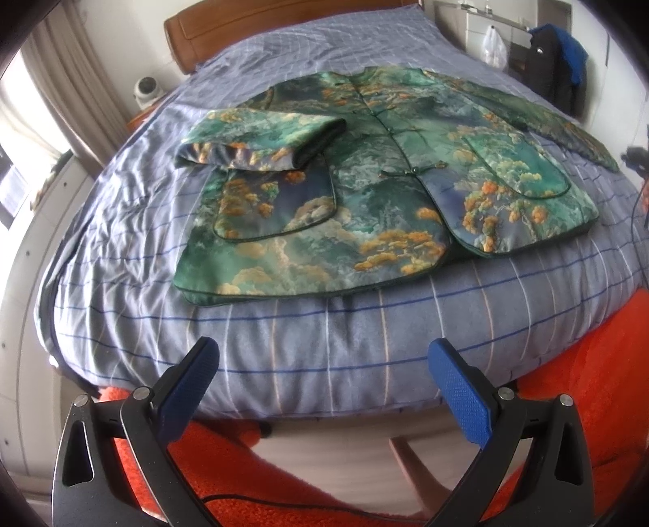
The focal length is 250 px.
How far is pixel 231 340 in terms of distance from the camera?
0.237 meters

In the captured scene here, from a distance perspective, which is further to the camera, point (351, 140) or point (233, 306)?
point (351, 140)

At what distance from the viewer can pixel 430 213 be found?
0.234 meters

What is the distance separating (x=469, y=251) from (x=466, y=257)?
10 mm

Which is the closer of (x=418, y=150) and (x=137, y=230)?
(x=418, y=150)

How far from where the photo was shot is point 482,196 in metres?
0.235

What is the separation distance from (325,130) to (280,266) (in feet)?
0.729

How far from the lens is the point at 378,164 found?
0.288 metres

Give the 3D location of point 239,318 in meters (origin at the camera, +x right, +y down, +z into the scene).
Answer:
(-0.091, 0.053, 0.250)

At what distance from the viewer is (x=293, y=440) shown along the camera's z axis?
629 millimetres

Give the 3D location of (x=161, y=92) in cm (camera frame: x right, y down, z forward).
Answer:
(-161.9, -173.1, 158.3)

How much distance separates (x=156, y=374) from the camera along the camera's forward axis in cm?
23.9

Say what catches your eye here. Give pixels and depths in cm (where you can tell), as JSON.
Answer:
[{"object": "wooden headboard", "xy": [259, 24]}, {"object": "blue checked bed", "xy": [283, 336], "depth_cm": 23.1}, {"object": "orange rug", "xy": [587, 365]}]

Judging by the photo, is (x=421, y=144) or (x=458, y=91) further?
(x=458, y=91)

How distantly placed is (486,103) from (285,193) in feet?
1.457

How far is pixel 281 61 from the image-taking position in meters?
0.809

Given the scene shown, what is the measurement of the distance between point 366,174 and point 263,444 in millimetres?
794

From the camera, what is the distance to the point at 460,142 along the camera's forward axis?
0.288m
